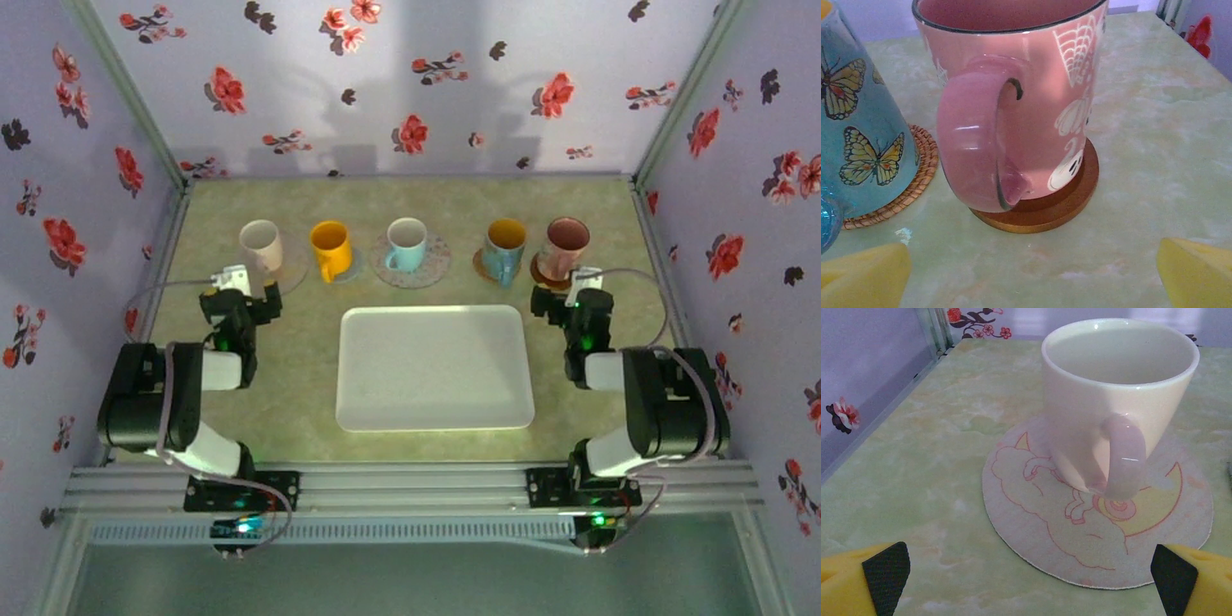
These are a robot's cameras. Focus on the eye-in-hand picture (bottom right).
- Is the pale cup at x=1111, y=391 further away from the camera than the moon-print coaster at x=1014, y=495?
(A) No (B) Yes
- A
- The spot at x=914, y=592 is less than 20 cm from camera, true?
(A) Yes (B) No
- A
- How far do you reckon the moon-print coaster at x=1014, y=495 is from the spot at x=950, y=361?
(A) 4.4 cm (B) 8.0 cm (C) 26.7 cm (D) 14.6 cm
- C
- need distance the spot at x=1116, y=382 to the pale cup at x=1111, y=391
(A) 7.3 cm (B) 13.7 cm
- A
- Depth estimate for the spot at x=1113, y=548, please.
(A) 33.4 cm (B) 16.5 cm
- B
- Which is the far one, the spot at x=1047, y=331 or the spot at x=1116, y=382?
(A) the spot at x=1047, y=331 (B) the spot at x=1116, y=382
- A
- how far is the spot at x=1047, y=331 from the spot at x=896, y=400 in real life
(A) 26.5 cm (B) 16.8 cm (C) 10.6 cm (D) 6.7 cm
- A
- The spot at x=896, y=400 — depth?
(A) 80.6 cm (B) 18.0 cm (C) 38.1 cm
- C
